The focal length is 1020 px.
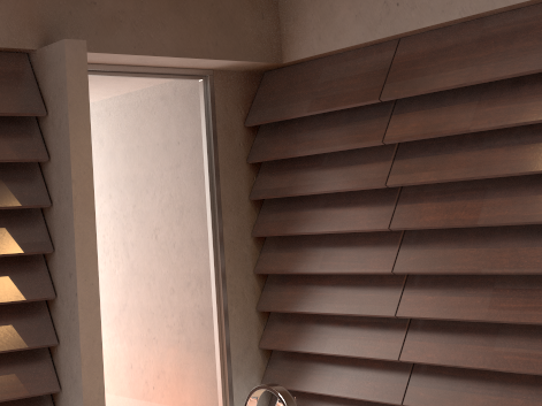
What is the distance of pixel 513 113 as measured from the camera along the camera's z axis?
3978 mm

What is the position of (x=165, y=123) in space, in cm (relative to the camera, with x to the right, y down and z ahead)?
(-52, -39, 500)

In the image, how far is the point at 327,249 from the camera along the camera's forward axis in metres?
4.89

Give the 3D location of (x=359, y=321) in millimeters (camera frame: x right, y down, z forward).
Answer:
(408, 546, 4780)

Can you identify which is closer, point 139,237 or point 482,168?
point 482,168

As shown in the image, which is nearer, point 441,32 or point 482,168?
point 482,168

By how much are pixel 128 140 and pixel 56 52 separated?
2.70 feet

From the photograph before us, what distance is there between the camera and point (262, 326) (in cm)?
527

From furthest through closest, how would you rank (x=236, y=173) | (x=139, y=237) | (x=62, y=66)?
1. (x=236, y=173)
2. (x=139, y=237)
3. (x=62, y=66)

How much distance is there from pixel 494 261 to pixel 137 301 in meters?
1.71

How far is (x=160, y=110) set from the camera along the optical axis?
4985 millimetres

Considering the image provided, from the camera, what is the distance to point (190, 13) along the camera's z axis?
4780mm

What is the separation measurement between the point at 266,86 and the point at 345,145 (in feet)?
2.56

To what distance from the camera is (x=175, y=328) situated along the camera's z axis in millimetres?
4977

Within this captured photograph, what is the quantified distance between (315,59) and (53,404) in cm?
208

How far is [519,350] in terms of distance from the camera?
4036 millimetres

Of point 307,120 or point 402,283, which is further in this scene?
point 307,120

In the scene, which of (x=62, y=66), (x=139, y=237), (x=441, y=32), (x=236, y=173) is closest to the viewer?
(x=62, y=66)

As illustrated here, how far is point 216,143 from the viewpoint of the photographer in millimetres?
5156

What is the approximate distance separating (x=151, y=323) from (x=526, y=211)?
1.89m

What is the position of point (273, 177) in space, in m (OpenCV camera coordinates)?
(0.01, -0.13, 5.18)

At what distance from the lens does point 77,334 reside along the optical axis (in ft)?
13.3

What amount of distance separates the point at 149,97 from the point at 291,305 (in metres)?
1.24
